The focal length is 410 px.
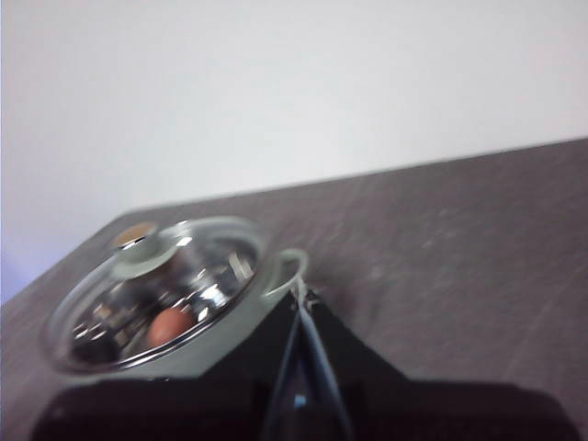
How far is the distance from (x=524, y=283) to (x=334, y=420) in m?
0.440

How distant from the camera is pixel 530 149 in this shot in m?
0.706

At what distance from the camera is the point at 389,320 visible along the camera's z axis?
0.466 meters

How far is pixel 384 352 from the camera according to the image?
43.0cm

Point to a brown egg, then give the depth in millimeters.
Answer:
(167, 325), 442 millimeters

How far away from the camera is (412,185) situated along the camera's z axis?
28.59 inches

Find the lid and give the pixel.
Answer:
[161, 289]

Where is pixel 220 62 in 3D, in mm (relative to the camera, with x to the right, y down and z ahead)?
(-157, -303, 805)

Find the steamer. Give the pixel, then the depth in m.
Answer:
[240, 322], 0.355 m

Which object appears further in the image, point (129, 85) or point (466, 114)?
point (129, 85)

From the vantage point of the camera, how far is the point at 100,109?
95.0 cm

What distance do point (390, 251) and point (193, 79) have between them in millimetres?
542

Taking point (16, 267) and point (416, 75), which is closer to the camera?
point (416, 75)

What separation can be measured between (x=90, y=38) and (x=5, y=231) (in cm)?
81.5

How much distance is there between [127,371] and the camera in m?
0.325

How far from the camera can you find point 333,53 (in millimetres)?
730

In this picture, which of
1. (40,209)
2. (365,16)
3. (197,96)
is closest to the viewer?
(365,16)

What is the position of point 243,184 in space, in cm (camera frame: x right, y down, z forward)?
(-13.3, -8.1, 95.6)

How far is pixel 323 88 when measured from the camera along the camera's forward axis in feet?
2.537

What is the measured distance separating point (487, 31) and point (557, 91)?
0.483 feet
